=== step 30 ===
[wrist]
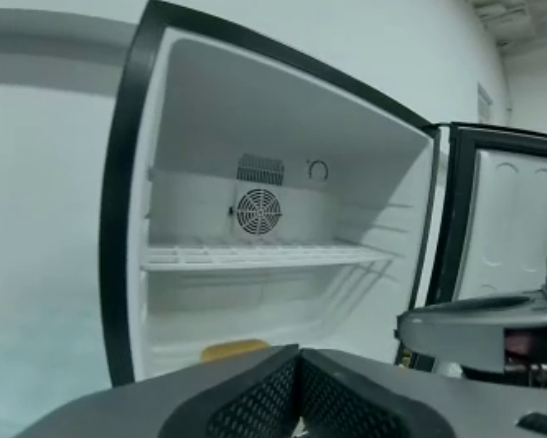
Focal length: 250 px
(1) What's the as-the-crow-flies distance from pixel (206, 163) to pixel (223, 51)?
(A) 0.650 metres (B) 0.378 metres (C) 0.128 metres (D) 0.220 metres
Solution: D
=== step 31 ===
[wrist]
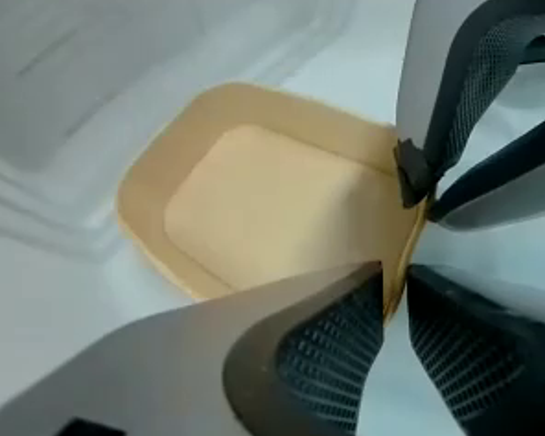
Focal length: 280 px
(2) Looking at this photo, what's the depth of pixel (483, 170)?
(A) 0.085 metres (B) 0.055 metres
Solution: A
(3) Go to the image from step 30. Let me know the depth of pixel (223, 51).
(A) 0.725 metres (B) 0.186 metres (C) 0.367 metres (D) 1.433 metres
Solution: B
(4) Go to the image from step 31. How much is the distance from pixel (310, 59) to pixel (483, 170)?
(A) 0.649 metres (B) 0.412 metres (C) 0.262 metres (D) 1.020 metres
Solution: C
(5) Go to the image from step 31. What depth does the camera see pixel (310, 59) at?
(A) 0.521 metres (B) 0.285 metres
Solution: B
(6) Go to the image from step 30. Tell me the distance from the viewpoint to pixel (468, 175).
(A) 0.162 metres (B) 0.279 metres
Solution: B
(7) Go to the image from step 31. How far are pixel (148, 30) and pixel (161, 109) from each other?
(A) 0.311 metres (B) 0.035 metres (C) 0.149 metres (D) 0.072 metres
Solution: D
